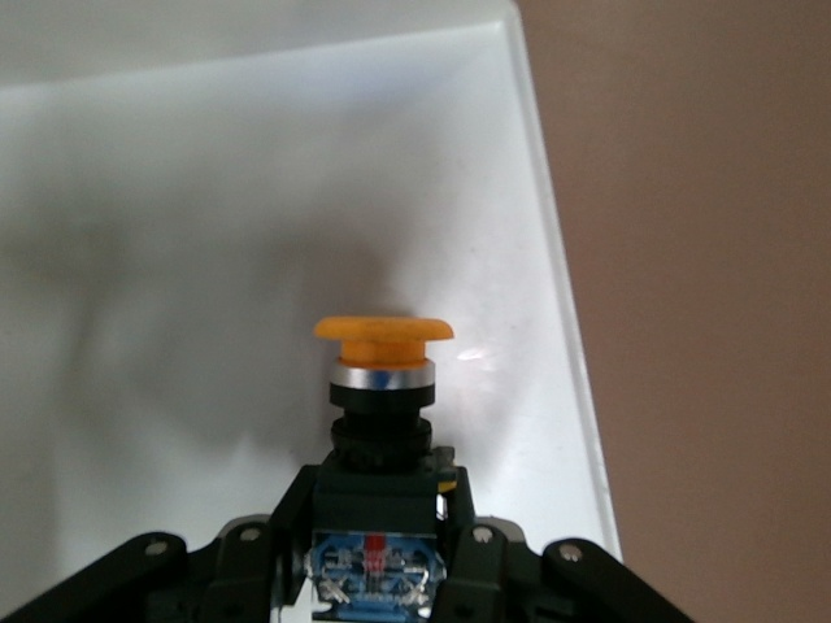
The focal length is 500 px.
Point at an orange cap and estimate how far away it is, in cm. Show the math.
Location: (387, 343)
Opposite edges: (383, 317), (383, 367)
Size in the image = 367 - 317 = 50 px
Actual size ≈ 1.4 cm
Distance = focal length · actual size / size in the image = 500 · 1.4 / 50 = 14.0 cm
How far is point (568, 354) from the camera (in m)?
0.187
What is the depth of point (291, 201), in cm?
18.2
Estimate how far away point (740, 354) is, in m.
0.198
